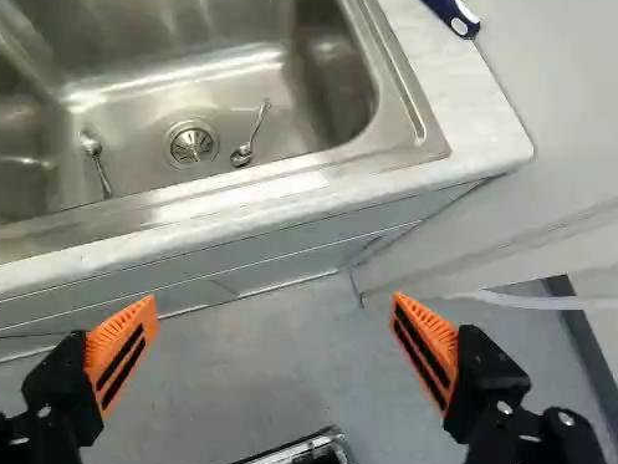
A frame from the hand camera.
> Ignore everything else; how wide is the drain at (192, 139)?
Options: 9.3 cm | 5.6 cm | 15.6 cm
9.3 cm
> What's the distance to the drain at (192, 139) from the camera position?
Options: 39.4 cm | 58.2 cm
58.2 cm
